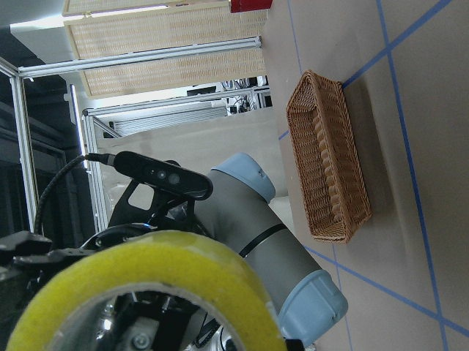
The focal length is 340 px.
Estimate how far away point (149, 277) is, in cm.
10.3
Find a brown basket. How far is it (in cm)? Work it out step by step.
Pixel: (346, 216)
Edges: (309, 71), (344, 242)
Size in the image = √((344 - 309)² + (242 - 71)²) = 175 px
Physical size ≈ 32.4 cm
Depth = focal length × physical size / size in the image = 340 × 32.4 / 175 = 62.9 cm
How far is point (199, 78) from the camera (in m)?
1.835
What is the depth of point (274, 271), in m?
0.353
